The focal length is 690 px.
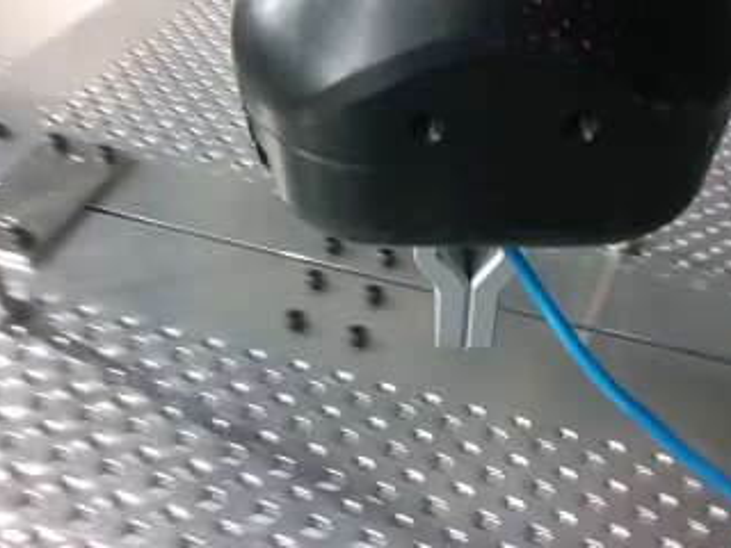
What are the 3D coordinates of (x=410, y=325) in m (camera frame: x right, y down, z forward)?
(0.022, 0.025, 0.334)

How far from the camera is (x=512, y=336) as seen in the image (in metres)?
0.333

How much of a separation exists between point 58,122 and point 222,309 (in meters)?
0.196

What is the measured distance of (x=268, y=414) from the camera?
0.952 feet

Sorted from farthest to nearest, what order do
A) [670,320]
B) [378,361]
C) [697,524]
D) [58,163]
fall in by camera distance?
[58,163] → [670,320] → [378,361] → [697,524]

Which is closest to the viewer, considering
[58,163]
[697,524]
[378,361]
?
[697,524]

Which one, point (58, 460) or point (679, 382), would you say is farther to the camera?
point (679, 382)

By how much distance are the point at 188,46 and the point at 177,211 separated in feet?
0.664

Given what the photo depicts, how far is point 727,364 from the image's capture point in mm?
331

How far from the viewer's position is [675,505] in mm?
269

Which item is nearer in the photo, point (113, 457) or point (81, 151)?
point (113, 457)

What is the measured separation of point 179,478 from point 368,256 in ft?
0.502

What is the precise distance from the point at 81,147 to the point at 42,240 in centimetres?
8.5

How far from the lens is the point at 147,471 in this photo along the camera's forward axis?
26.7cm

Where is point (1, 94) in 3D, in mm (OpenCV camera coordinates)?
(-231, -114, 461)

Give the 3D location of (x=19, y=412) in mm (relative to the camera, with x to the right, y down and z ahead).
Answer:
(-136, 55, 284)

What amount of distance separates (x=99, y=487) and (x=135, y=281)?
0.112 metres

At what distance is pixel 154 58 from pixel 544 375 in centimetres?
36.7

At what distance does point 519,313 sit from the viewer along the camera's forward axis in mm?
346

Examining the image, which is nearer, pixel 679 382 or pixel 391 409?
pixel 391 409

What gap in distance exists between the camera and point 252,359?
0.315m

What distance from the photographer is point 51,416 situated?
28.3 centimetres

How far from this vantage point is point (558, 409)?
0.301 metres
